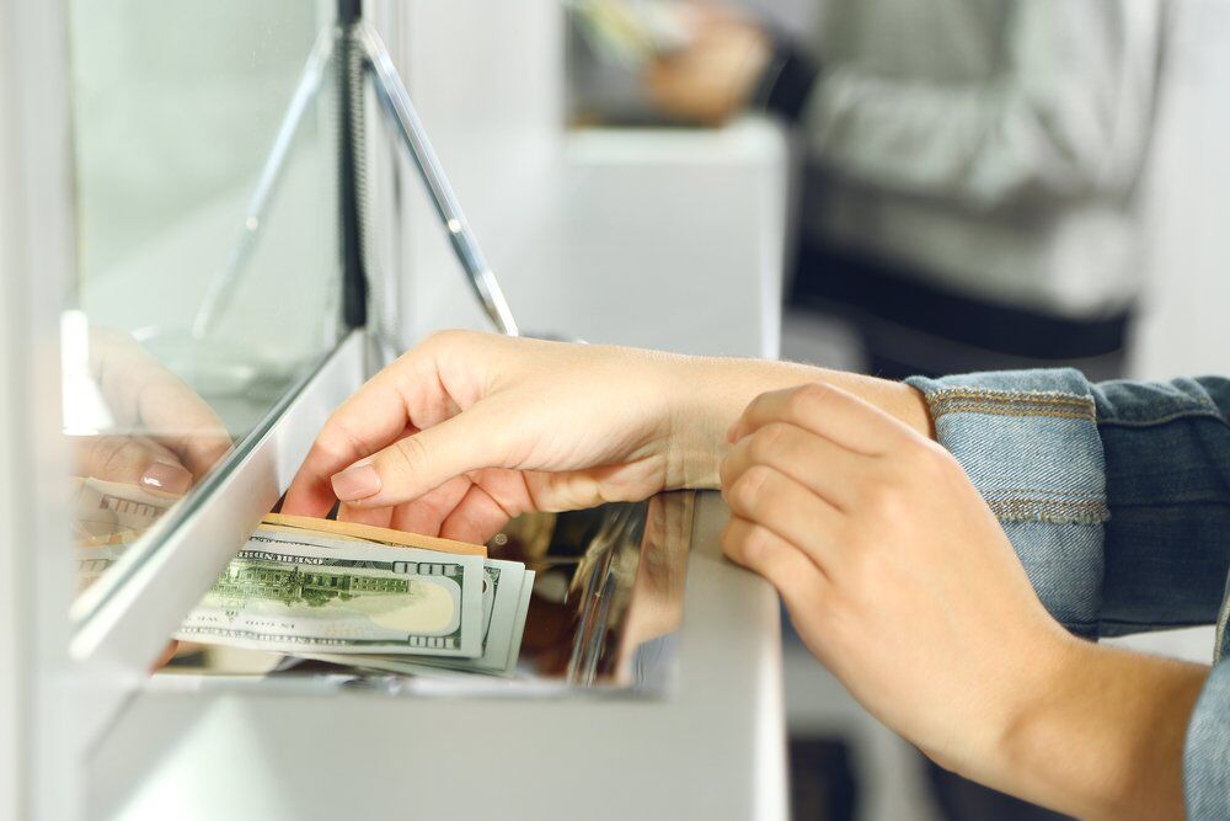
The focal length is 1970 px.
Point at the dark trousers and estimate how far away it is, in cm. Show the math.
Position in the image: (948, 321)
Opposite edges: (791, 287), (1123, 361)
Apparent size = sqrt((1123 - 791)^2 + (361 - 287)^2) = 340 px
Real size ≈ 35.5 cm
Distance = focal length * real size / apparent size = 1970 * 35.5 / 340 = 205.7 cm
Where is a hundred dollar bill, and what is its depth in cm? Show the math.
Position in the image: (342, 600)
Opposite edges: (204, 597), (480, 602)
Apparent size = sqrt((480 - 204)^2 + (602 - 597)^2) = 276 px
Real size ≈ 11.1 cm
Distance = focal length * real size / apparent size = 1970 * 11.1 / 276 = 79.2 cm
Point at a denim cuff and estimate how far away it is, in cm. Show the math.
Position in the image: (1033, 475)
Opposite edges: (989, 374), (1095, 635)
Apparent size = sqrt((1095 - 989)^2 + (635 - 374)^2) = 282 px
Real size ≈ 12.6 cm
Distance = focal length * real size / apparent size = 1970 * 12.6 / 282 = 88.0 cm
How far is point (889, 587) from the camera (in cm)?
74.2
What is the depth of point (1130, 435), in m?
0.926
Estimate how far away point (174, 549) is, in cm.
71.2
